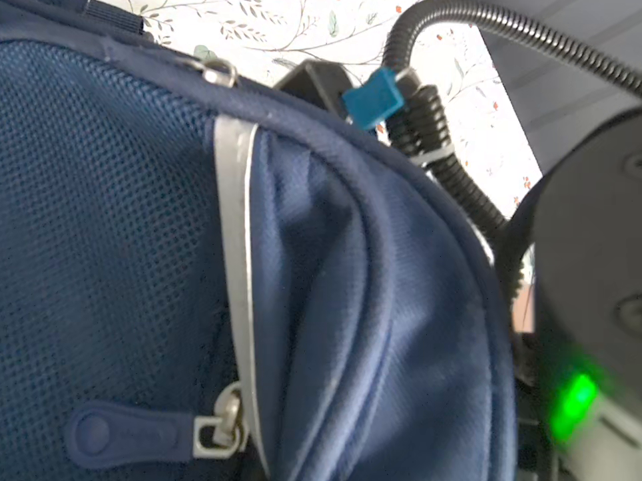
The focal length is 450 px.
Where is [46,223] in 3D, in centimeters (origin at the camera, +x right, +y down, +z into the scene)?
(-8.3, -0.5, 12.8)

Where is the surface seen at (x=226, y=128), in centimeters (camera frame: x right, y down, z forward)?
(-2.4, -2.6, 11.0)

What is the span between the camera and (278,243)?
0.328ft

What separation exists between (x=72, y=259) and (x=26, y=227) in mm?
19

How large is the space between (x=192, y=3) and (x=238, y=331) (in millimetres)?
319

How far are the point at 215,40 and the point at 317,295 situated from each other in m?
0.31

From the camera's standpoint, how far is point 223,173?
10.5 centimetres

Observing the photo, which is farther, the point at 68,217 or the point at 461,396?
the point at 68,217

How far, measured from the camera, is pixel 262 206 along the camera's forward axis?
101 mm

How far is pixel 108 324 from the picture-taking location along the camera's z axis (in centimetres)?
12.3

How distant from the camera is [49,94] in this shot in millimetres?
132

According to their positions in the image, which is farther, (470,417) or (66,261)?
(66,261)

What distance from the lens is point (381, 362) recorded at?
9.2 cm

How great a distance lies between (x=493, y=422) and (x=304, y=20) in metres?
0.38

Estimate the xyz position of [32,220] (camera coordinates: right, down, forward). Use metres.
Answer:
(-0.088, -0.006, 0.128)

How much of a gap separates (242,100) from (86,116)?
2.08 inches

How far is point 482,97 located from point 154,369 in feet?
1.70

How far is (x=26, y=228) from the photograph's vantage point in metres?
0.13

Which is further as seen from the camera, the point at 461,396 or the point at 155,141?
the point at 155,141

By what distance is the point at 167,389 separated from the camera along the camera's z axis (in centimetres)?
11.9

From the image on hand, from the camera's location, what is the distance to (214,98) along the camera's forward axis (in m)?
0.12
